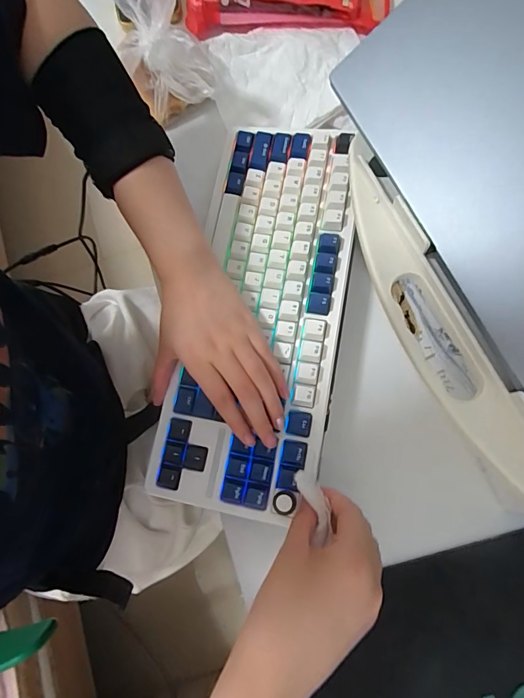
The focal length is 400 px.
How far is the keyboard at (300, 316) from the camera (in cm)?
35.5
